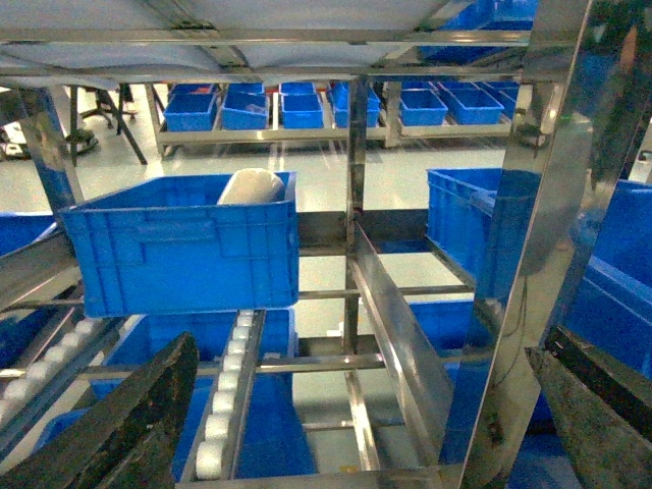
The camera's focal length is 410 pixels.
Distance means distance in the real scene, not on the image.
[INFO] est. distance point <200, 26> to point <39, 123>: 26.5 in
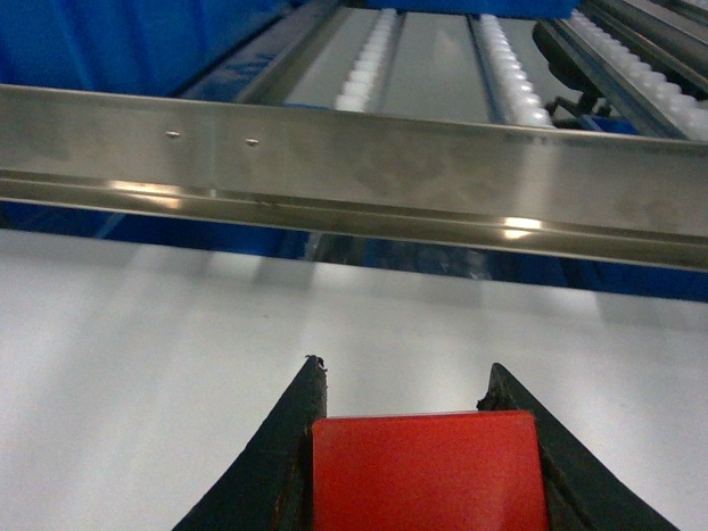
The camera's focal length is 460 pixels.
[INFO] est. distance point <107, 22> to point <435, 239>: 9.8 in
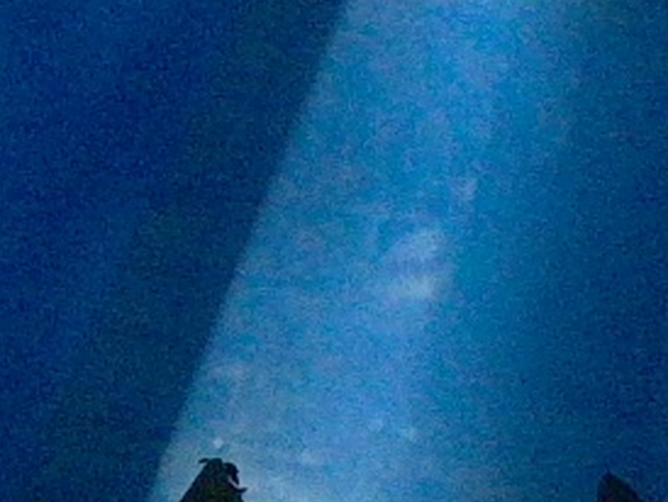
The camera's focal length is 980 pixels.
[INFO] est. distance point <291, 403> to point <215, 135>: 5.1 in
